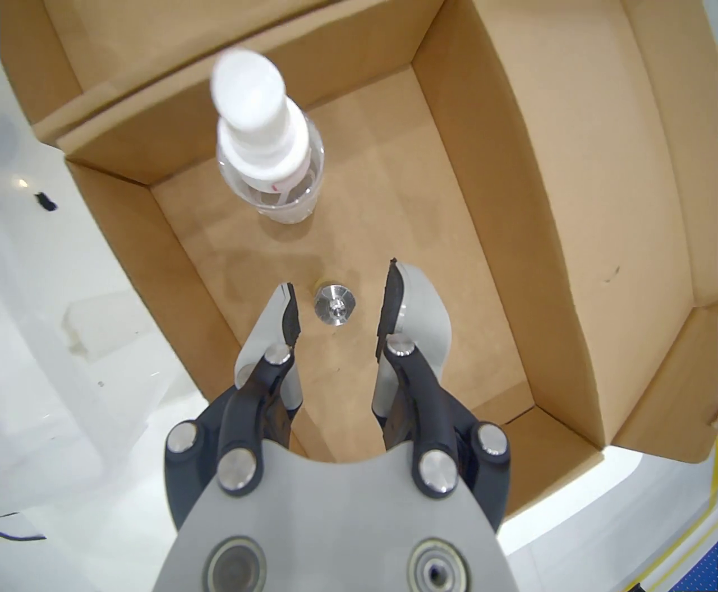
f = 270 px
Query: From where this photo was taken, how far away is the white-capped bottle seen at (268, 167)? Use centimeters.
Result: Roughly 7.8 cm
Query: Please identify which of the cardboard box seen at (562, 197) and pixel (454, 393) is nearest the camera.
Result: The cardboard box seen at (562, 197)
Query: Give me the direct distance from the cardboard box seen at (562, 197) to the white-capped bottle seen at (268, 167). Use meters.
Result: Roughly 0.162 m
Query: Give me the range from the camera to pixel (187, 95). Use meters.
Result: Roughly 0.120 m
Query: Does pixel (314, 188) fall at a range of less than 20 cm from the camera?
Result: Yes
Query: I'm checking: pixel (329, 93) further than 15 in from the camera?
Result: No
